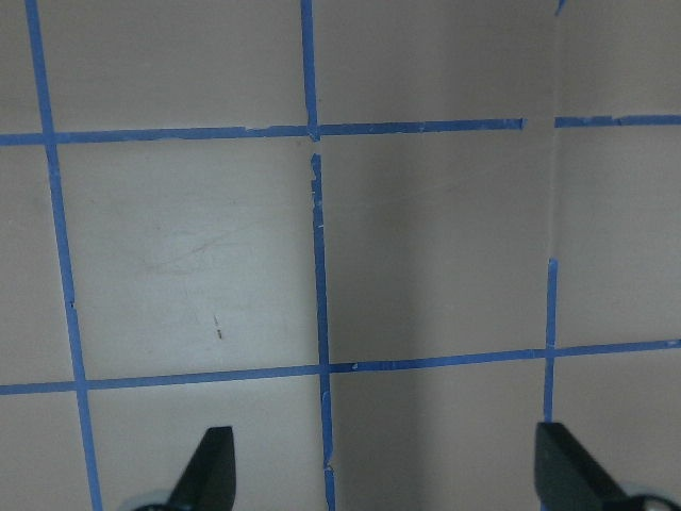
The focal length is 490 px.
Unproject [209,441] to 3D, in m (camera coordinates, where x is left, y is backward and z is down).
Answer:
(0.037, -0.135, 0.050)

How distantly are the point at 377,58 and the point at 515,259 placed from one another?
241mm

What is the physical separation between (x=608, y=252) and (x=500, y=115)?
184mm

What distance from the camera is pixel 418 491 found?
1.775 feet

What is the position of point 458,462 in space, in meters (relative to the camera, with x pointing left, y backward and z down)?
(-0.125, -0.539, 0.224)

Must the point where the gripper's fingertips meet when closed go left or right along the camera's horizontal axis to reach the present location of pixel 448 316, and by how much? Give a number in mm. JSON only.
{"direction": "right", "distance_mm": 96}

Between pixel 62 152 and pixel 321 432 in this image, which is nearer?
pixel 62 152

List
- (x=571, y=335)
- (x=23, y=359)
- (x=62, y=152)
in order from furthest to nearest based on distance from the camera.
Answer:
1. (x=571, y=335)
2. (x=23, y=359)
3. (x=62, y=152)

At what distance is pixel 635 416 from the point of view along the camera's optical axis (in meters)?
0.549

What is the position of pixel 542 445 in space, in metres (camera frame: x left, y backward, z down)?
(-0.056, -0.139, 0.053)

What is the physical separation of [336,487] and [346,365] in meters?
0.138

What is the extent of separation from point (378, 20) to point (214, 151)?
19.3 centimetres

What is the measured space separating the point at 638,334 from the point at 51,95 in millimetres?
630

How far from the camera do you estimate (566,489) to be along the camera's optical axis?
12.4cm

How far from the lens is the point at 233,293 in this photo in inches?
19.11

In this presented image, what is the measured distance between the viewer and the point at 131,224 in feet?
1.526

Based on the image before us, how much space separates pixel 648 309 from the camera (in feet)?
1.730

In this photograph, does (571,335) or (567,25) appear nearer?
(567,25)

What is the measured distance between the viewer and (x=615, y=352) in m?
0.533

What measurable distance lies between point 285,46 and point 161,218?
0.197 meters

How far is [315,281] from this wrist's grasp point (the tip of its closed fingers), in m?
0.334

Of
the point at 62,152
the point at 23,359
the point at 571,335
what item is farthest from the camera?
the point at 571,335

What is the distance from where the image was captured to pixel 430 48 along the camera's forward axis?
461mm

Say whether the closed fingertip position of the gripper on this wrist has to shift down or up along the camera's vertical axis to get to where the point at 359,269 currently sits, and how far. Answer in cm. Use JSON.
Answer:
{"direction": "up", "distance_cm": 4.5}

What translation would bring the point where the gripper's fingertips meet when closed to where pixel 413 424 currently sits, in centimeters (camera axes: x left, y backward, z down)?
(-6.2, -36.6, 12.0)

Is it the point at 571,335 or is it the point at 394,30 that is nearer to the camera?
the point at 394,30

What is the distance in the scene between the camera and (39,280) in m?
0.467
